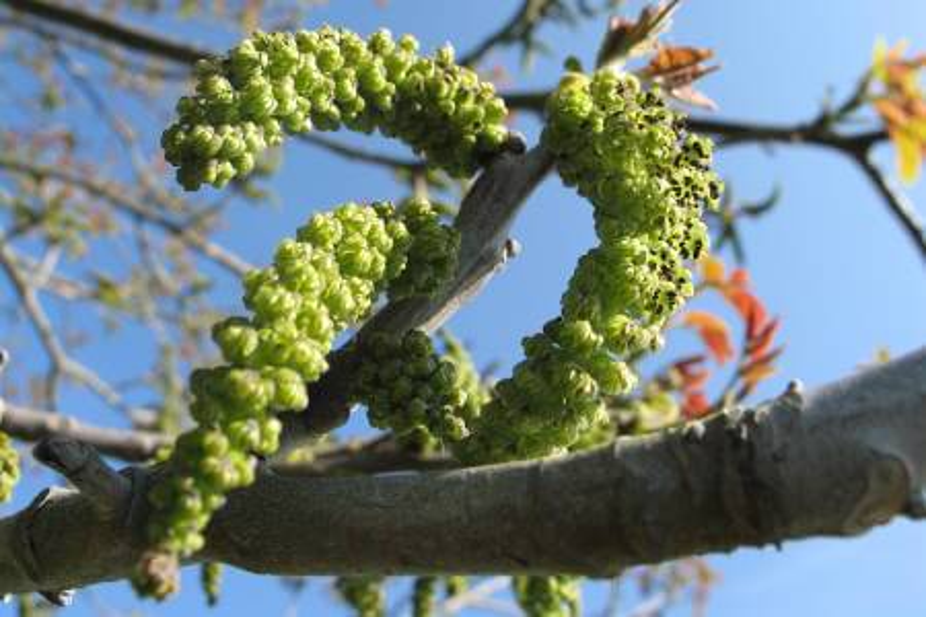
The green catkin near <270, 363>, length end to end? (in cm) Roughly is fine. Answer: About 6 centimeters.
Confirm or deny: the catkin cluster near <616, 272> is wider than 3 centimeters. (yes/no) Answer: No.
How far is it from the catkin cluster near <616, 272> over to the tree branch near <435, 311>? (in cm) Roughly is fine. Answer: My estimate is 5 centimeters.
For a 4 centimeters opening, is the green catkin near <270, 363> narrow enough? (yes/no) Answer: Yes.
